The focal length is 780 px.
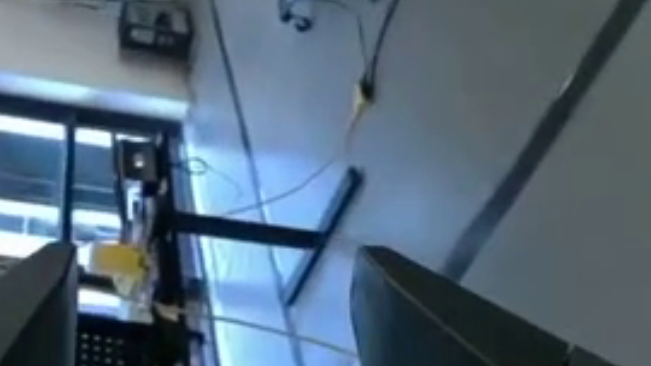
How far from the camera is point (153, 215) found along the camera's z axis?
2.68 metres

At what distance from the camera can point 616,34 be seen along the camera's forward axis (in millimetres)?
2014

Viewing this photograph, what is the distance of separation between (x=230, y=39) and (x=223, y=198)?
1.05m

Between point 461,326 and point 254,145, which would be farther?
point 254,145

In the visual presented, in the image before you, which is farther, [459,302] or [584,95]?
[584,95]

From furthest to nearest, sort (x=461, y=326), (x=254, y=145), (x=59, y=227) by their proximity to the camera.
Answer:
(x=59, y=227) → (x=254, y=145) → (x=461, y=326)

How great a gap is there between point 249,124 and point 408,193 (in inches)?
69.96

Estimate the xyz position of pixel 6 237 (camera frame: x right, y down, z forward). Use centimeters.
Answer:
(-196.1, 34.3, 456.2)

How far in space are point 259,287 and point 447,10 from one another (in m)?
1.74

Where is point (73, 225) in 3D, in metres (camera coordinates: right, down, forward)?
(-1.599, 0.274, 4.795)

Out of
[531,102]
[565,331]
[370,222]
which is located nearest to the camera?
[565,331]

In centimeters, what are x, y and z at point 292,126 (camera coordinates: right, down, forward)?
(-16.8, -27.1, 377.0)

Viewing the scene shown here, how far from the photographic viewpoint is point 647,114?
1.89 meters

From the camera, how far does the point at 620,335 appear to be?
187.0cm

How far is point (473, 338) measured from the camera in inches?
3.28

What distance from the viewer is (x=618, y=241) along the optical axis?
191.6 cm

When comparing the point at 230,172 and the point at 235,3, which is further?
the point at 235,3

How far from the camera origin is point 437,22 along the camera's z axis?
9.032ft

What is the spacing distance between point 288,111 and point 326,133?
50.3 centimetres

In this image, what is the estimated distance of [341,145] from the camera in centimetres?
328.2

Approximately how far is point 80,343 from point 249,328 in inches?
75.94

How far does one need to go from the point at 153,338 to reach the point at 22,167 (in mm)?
3190

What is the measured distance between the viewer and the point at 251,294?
3957mm
